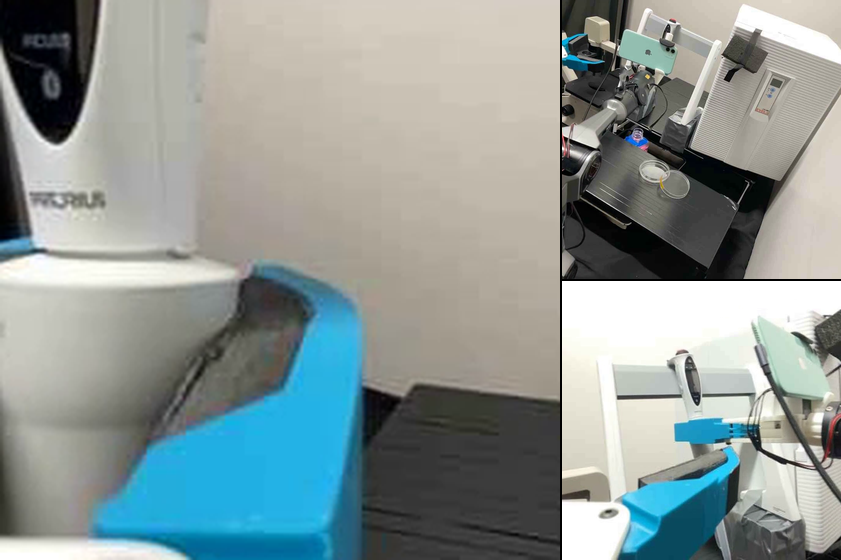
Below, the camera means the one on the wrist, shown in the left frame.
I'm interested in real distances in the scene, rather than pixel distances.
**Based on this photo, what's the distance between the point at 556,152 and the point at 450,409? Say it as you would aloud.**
twenty-two centimetres

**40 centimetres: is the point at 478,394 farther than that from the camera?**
yes

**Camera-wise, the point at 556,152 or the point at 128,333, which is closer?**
the point at 128,333

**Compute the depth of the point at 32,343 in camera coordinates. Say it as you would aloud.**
twelve centimetres

